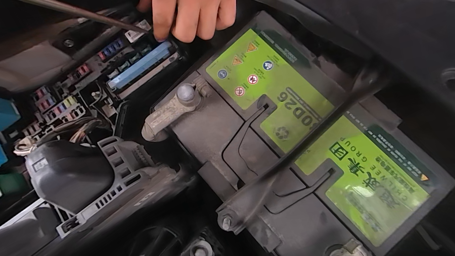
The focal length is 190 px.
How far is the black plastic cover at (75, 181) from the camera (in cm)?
12.7
